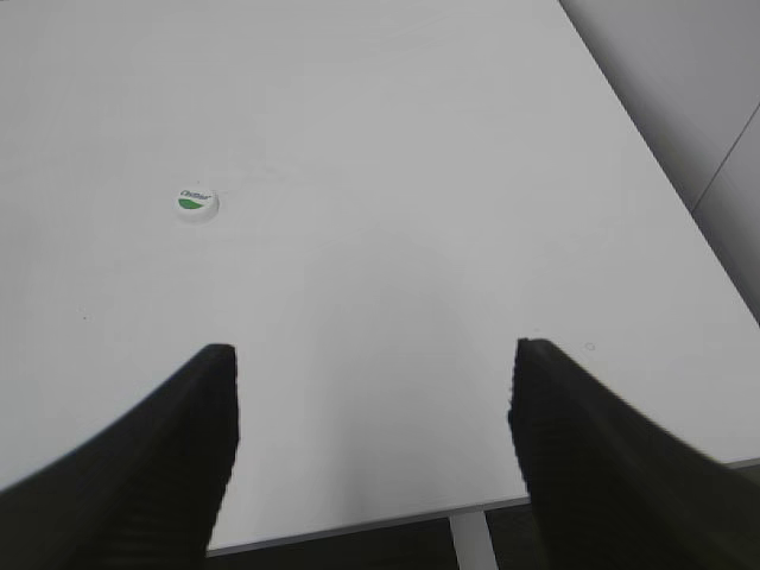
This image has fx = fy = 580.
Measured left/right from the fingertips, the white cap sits 131 millimeters left.
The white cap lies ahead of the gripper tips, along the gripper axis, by 327 millimeters.
